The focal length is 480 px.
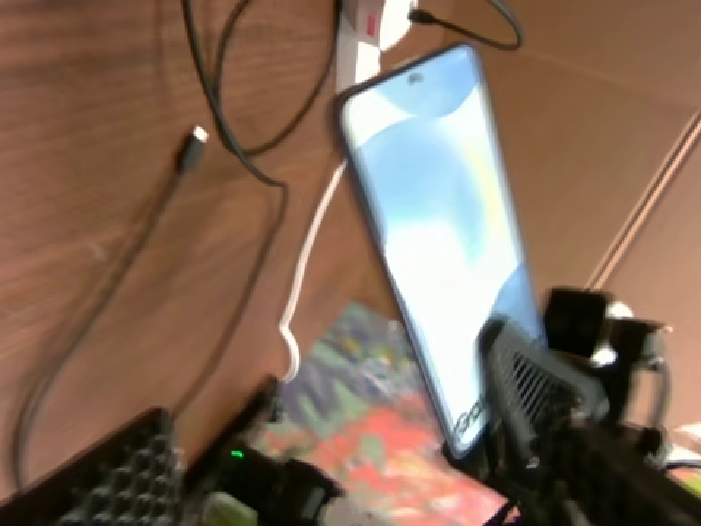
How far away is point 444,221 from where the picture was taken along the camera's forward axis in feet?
0.59

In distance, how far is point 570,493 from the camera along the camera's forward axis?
0.08 metres

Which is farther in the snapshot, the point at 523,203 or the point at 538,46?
the point at 523,203

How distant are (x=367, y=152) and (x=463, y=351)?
9.4 centimetres

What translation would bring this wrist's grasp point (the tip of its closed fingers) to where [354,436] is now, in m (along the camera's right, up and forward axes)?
(0.012, -0.428, 1.170)

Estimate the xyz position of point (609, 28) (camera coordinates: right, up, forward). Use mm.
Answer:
(413, 374, 758)

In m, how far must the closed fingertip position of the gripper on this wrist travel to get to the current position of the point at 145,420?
0.04

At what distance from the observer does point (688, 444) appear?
97.3 cm

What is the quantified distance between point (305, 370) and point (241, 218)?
34.33 inches

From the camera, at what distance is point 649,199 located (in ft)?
2.72

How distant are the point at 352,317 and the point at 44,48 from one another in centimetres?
99.8

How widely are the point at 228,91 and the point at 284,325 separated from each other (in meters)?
0.40

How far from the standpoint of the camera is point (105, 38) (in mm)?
220

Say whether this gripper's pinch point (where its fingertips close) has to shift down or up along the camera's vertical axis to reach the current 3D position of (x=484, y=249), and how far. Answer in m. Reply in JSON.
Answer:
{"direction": "up", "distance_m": 0.040}

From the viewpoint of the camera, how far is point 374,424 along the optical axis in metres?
1.23

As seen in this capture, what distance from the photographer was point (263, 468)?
1.866 feet

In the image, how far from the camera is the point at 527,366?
8.43 inches

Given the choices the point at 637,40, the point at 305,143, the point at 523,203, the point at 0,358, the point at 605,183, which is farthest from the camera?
the point at 523,203

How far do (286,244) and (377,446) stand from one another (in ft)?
2.88

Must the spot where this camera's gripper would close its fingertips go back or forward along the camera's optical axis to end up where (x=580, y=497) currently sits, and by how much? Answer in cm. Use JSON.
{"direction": "back", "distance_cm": 1.9}

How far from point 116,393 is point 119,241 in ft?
0.44

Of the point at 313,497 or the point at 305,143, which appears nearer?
the point at 305,143

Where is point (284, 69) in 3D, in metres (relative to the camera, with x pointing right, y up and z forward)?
(-0.054, 0.156, 0.381)

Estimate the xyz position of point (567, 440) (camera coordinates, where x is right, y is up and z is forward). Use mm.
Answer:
(38, -31, 82)

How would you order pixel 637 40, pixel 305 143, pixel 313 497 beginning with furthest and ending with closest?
pixel 637 40 → pixel 313 497 → pixel 305 143

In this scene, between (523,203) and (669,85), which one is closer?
(669,85)

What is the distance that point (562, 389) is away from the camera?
0.23 meters
